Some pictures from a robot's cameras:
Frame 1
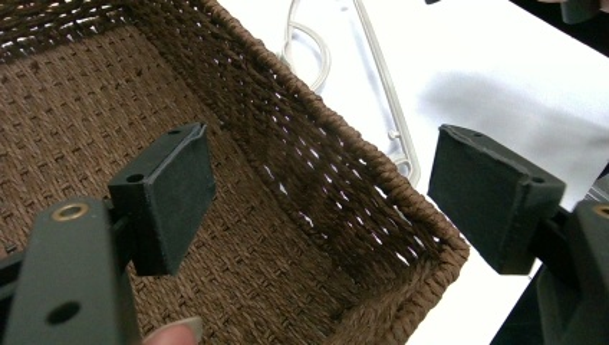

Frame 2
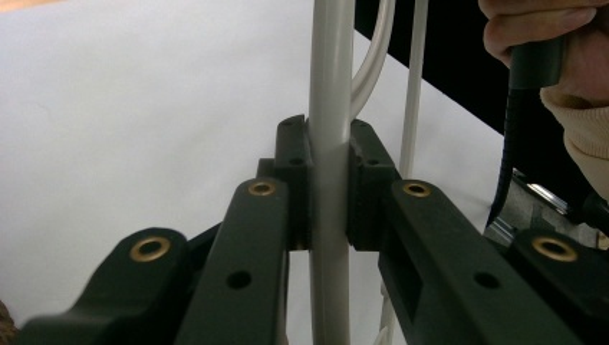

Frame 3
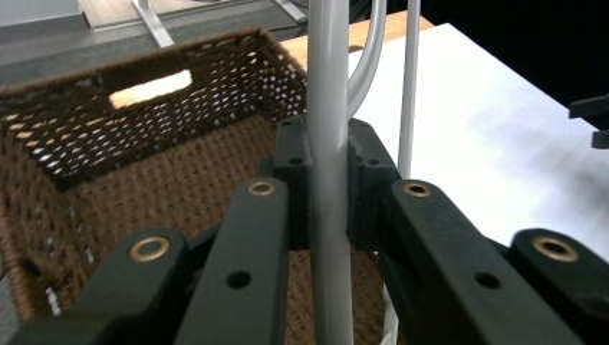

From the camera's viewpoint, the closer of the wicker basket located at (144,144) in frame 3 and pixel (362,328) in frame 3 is pixel (362,328) in frame 3.
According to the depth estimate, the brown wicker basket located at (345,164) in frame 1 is 0.164 m from the camera.
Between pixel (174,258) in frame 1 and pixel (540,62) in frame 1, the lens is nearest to pixel (174,258) in frame 1.
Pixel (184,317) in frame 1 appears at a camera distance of 0.200 m.
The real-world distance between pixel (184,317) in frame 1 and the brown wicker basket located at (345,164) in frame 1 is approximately 0.144 m.
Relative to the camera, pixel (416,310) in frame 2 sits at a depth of 0.069 m.
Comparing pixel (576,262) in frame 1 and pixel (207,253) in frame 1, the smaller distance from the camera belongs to pixel (576,262) in frame 1.
